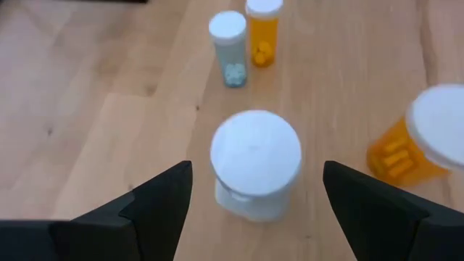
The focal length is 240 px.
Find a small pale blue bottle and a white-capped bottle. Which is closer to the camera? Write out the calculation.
Small pale blue bottle: at (228, 47), depth: about 16.3 cm
White-capped bottle: at (255, 163), depth: about 9.5 cm
Comparison: 9.5 < 16.3
Closer to the camera: white-capped bottle
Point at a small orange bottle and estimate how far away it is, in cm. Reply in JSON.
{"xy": [264, 29], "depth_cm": 17.6}
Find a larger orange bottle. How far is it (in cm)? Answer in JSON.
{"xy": [413, 148], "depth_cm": 12.2}
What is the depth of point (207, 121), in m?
0.199
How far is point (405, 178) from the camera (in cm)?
14.9
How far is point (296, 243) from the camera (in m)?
0.155
